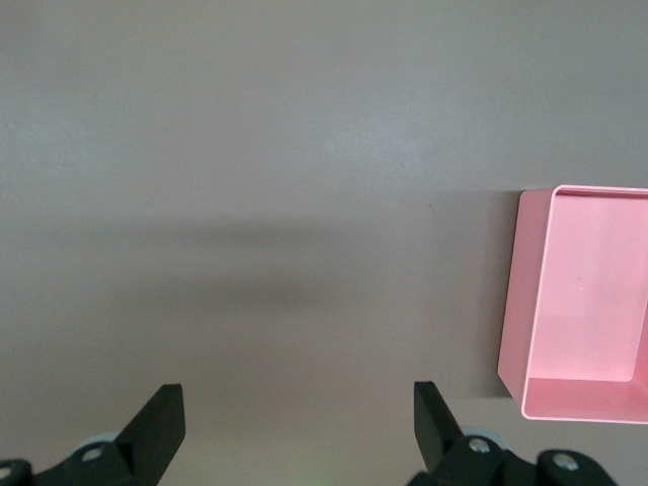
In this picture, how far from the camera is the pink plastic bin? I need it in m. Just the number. 0.627
